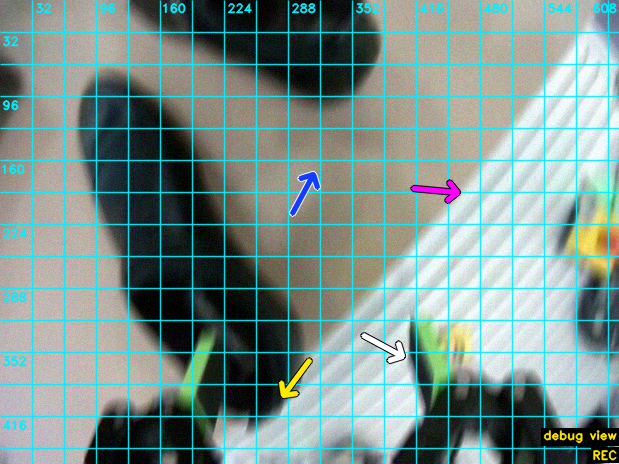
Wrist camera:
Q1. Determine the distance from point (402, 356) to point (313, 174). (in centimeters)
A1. approximately 29.4 centimetres

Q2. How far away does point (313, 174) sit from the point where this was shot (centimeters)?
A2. approximately 25.7 centimetres

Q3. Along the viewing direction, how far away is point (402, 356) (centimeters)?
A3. approximately 43.5 centimetres

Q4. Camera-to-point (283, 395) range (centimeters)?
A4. approximately 19.3 centimetres

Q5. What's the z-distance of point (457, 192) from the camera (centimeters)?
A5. approximately 26.1 centimetres

